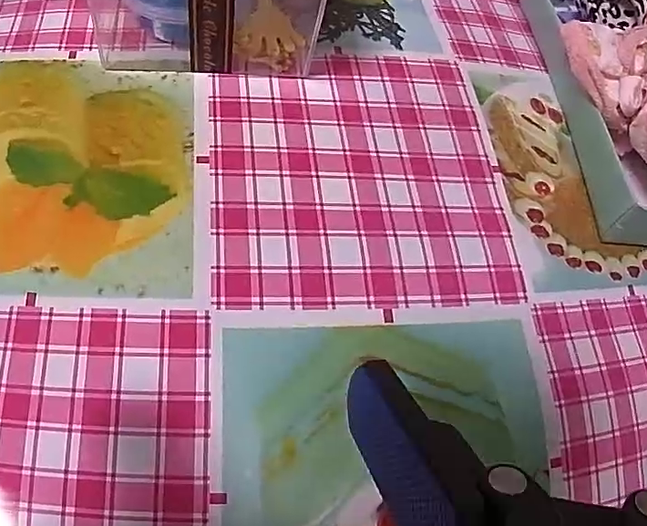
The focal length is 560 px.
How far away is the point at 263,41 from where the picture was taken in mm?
217

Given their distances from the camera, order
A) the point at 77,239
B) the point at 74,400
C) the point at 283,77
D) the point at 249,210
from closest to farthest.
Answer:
the point at 74,400, the point at 77,239, the point at 249,210, the point at 283,77

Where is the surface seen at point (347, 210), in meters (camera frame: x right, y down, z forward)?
(0.009, -0.020, 0.212)

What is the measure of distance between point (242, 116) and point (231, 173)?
30 millimetres

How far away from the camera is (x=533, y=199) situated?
0.236 metres

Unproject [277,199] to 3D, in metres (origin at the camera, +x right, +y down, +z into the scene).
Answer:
(-0.017, -0.024, 0.208)

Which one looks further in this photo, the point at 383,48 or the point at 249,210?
the point at 383,48

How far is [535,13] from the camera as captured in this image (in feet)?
0.909

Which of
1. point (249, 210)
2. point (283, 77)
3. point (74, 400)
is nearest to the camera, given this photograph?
point (74, 400)

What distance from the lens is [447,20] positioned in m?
0.277

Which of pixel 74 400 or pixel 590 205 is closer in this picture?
pixel 74 400

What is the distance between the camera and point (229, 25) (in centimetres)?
20.6

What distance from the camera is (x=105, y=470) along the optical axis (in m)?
0.151

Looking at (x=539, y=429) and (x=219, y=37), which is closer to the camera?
(x=539, y=429)

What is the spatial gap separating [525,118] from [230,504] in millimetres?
212

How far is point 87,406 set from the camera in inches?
6.25

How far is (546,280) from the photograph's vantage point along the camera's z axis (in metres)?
0.218

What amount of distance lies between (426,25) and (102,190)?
184mm

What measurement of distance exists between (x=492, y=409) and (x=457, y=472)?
11.0 cm

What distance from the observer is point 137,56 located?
21.6 cm

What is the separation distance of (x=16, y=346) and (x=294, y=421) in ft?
0.307

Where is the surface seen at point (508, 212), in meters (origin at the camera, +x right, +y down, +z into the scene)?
(0.080, -0.019, 0.230)

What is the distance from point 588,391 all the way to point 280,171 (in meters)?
0.149
